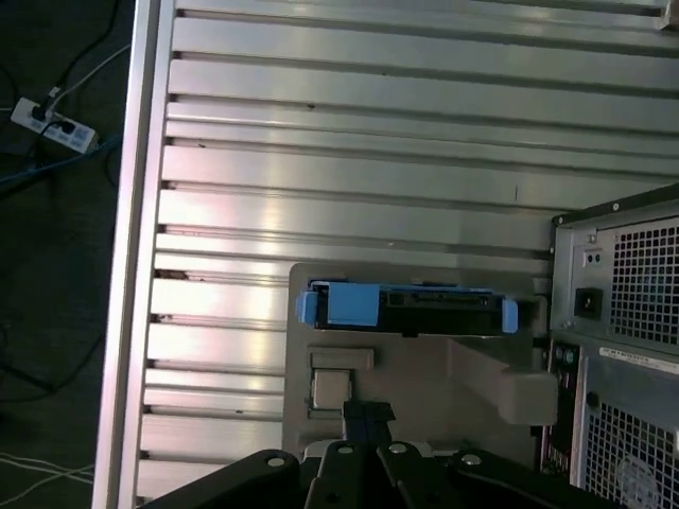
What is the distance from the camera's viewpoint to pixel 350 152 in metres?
0.386

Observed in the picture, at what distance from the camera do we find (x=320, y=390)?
355 mm

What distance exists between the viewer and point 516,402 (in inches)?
9.08

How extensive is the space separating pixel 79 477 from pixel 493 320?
1.374 metres

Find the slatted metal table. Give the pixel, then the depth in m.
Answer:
(350, 138), 0.384 m

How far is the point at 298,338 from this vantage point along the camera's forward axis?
365 millimetres

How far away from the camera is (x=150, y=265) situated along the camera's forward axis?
37.3cm

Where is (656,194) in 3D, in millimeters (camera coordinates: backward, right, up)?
(-261, 200, 41)

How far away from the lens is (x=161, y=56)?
38.1 cm

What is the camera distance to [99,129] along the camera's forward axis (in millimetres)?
1210

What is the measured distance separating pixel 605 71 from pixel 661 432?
1.056 feet

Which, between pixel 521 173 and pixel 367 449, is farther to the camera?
pixel 521 173

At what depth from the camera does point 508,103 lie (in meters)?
0.389

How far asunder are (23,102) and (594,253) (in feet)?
4.791

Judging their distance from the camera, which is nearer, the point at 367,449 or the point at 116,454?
the point at 367,449

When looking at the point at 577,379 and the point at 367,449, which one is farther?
the point at 577,379

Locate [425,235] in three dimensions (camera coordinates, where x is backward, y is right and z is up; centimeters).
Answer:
(-38.1, 8.0, 2.1)

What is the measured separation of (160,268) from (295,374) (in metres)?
0.153
